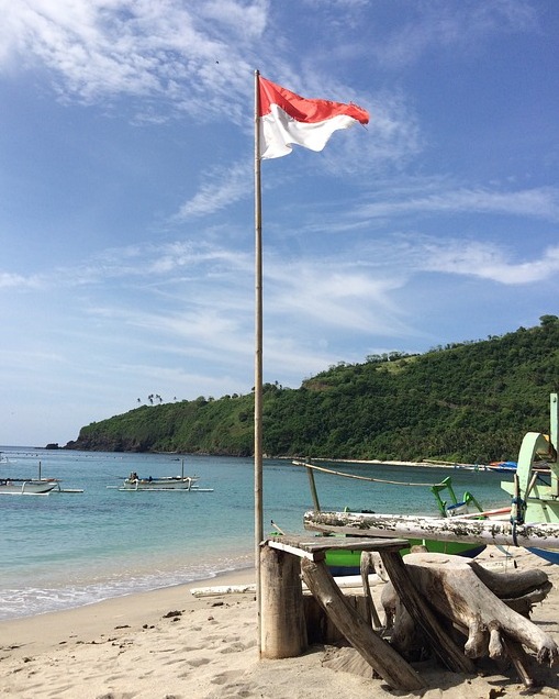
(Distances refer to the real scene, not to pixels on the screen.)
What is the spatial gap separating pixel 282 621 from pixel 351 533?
3.28 ft

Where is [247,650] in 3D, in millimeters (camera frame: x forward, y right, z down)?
(6676, -334, 3152)

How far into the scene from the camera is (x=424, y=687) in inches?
191

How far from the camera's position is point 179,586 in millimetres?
13680

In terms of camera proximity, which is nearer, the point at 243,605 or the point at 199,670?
the point at 199,670

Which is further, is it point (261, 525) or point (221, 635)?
point (221, 635)

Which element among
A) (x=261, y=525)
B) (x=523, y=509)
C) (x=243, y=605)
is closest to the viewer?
(x=261, y=525)

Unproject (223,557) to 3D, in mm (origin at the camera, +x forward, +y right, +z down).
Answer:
(18062, -1590, 5909)

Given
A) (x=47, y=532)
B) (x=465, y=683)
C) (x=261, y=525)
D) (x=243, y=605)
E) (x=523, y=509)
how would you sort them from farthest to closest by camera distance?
(x=47, y=532), (x=243, y=605), (x=523, y=509), (x=261, y=525), (x=465, y=683)

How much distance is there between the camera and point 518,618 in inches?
190

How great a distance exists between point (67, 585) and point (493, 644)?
11.7 m

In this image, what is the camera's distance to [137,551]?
63.1 ft

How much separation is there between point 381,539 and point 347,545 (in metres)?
0.53

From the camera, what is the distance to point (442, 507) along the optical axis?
41.1ft

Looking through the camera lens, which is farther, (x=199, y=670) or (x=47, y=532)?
(x=47, y=532)

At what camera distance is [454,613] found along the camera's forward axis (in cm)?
502

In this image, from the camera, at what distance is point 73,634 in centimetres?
951

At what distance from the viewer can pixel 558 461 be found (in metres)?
10.3

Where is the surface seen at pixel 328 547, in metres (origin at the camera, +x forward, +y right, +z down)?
(4.93, 0.38, 1.54)

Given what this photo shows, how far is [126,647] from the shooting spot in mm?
7957

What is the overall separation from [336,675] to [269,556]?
108 cm

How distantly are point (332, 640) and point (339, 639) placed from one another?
7 cm

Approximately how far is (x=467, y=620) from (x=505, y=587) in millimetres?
770
